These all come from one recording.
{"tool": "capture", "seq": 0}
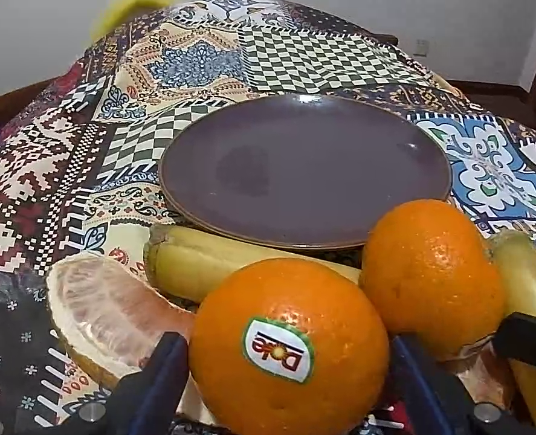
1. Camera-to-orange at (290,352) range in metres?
0.094
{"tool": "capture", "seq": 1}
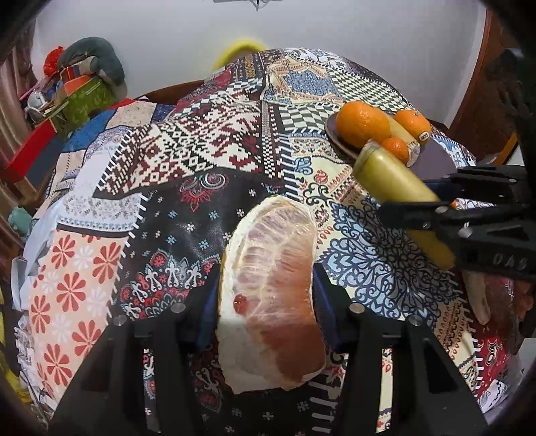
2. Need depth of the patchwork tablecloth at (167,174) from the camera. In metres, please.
0.179
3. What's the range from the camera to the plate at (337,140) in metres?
0.213
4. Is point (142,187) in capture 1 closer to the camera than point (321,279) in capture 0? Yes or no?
no
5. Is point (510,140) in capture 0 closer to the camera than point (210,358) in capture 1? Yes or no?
no
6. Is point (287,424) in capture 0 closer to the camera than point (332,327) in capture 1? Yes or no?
no
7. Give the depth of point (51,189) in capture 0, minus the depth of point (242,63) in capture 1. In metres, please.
-0.231
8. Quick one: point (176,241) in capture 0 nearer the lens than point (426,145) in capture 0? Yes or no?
yes
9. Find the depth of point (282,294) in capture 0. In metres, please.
0.104
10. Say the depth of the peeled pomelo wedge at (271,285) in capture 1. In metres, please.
0.099
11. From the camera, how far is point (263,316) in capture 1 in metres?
0.088
